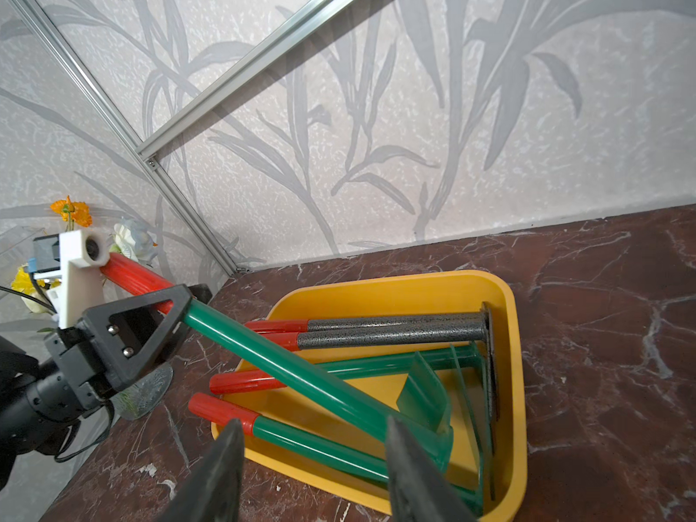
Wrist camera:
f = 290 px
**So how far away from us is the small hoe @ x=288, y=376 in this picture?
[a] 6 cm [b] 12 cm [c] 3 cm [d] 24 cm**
d

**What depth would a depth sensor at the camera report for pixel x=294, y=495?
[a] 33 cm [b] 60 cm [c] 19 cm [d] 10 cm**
a

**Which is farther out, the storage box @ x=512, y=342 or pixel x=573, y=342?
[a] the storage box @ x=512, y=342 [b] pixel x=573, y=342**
b

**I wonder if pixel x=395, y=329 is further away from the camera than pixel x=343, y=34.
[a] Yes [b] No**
b

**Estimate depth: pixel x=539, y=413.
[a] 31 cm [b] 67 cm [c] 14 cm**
a

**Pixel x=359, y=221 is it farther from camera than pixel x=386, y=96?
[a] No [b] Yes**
b

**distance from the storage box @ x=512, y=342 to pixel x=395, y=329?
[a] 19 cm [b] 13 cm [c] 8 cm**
b

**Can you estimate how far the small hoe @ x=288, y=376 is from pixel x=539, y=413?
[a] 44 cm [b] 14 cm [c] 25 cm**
c

